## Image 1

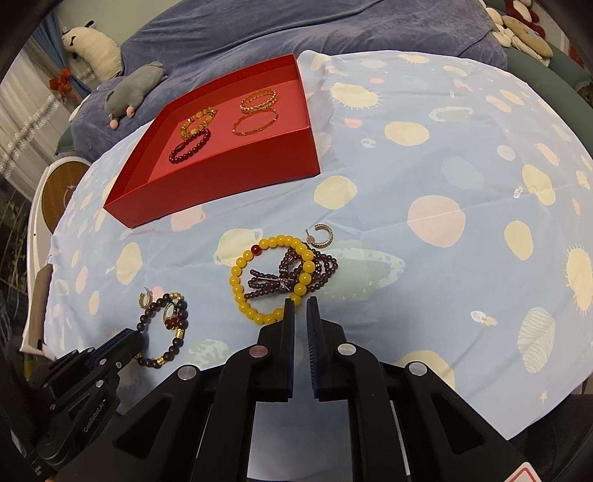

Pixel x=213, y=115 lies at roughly 30.0 cm from the camera.
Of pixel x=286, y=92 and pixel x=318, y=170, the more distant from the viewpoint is pixel x=286, y=92.
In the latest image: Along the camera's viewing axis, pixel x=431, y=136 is 18.0 cm out.
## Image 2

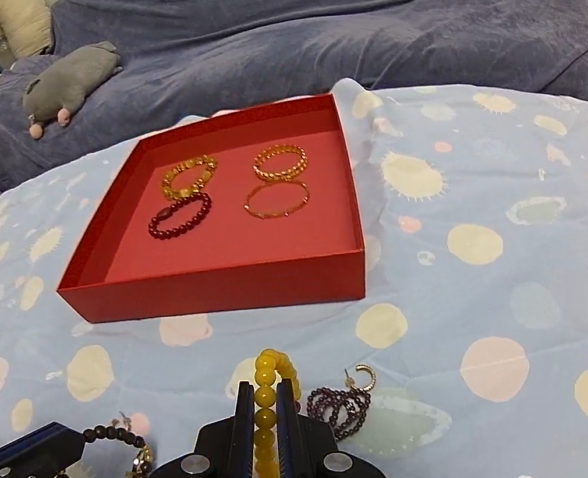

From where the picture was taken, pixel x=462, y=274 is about 24.3 cm away.
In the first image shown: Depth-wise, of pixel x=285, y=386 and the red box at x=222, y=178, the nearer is pixel x=285, y=386.
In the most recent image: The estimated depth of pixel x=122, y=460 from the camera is 18.8 cm.
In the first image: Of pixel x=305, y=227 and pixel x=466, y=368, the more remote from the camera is pixel x=305, y=227.
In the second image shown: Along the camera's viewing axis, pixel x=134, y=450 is 19.2 cm out.
